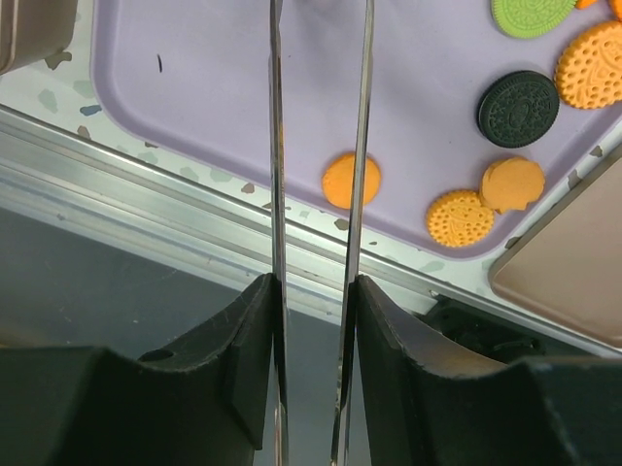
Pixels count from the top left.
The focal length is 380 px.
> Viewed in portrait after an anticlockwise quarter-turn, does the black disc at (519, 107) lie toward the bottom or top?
Top.
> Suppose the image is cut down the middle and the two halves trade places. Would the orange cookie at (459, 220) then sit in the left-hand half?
Yes.
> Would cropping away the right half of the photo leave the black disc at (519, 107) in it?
No.
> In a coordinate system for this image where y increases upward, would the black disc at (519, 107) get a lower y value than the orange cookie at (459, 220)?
No.
